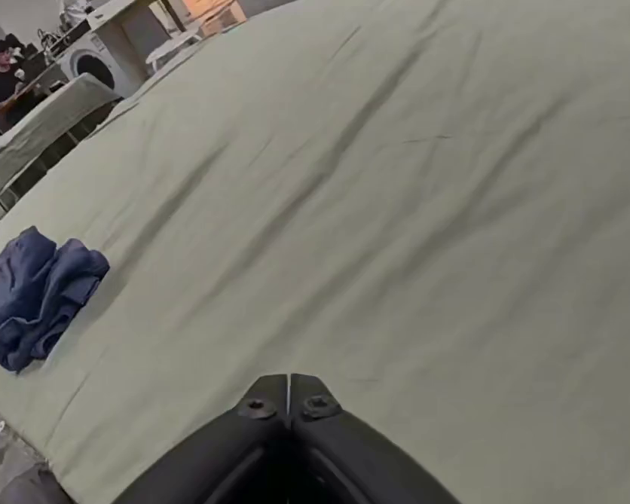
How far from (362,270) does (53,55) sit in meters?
3.27

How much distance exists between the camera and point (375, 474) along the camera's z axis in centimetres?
7.6

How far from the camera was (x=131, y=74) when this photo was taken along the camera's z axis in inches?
95.51

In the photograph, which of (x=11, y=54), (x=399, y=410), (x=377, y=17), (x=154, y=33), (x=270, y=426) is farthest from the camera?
(x=11, y=54)

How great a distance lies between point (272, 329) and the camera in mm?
265

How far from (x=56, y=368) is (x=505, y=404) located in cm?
35.7

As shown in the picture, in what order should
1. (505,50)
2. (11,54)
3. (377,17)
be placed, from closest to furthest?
1. (505,50)
2. (377,17)
3. (11,54)

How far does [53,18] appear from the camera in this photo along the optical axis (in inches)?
218.76

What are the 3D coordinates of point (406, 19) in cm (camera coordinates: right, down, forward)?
(13.9, -33.6, 55.3)

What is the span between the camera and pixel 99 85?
6.236 ft

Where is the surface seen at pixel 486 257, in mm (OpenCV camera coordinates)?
(97, 5, 230)

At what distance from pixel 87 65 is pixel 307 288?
2.95 meters

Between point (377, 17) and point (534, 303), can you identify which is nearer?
point (534, 303)

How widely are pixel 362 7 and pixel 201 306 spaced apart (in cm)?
64.7

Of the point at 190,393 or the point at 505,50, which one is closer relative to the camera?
the point at 190,393

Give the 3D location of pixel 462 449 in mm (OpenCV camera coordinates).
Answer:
(64, 87, 169)

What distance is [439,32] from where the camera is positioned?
1.537 feet

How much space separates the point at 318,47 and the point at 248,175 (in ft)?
1.08

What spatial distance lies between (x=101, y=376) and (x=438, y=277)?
258 mm

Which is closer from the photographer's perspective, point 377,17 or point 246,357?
point 246,357

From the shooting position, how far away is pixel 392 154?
337mm

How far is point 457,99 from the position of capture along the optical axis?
349 mm

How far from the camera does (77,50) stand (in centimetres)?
233.7
